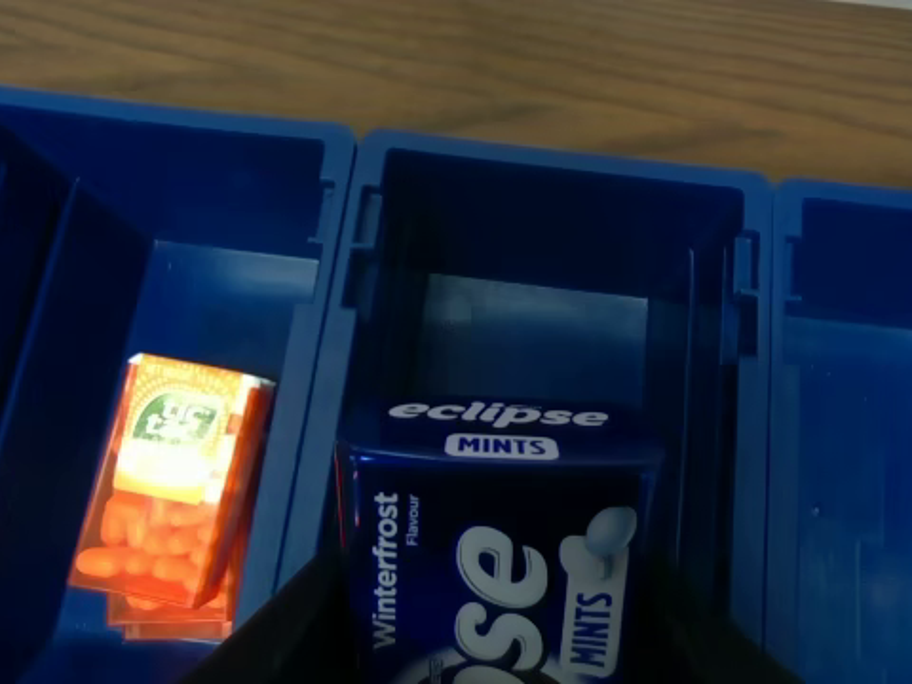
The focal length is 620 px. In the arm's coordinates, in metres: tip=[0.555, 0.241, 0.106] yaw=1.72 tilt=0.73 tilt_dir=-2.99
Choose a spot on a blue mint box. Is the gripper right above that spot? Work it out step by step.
Blue mint box: at (498, 542)
Spot straight below the gripper: (499, 538)
Error right in the picture: about 0.000 m
Error up in the picture: about 0.002 m
Picture right, in the arm's axes = (cos(yaw), sin(yaw)) = (cos(1.72), sin(1.72)) = (-0.149, 0.989)
Picture up, in the arm's axes = (-sin(yaw), cos(yaw)) = (-0.989, -0.149)
Move = error right * picture right + error up * picture up = 0.000 * (-0.149, 0.989) + 0.002 * (-0.989, -0.149) = (-0.002, 0.000) m
Target = tip + move = (0.555, 0.241) + (-0.002, 0.000) = (0.553, 0.241) m
Length of the move = sqrt((-0.002)^2 + 0.000^2) = 0.002 m
Lined up (within 0.02 m)? 0.002 < 0.02, so yes
